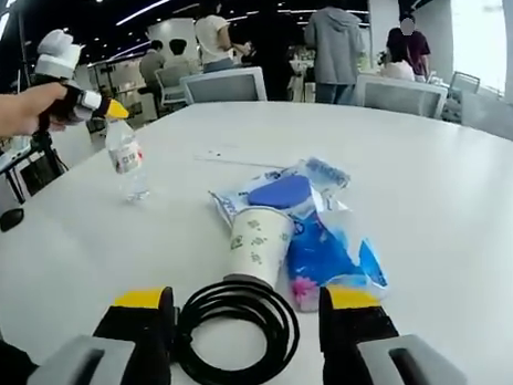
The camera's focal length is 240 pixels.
(1) Thinking about the bottle, would the white paper cup need to go farther away from the camera or closer to the camera to end up in the same spot?
Solution: farther
(2) Which side of the image would the bottle move toward on its way to the white paper cup, the left or the right?
Solution: right
(3) Quick one: the white paper cup wider than 0.04 meters?
Solution: yep
(4) The white paper cup stays where it is. Does the bottle need to move up or down in the image to get there?
Solution: down
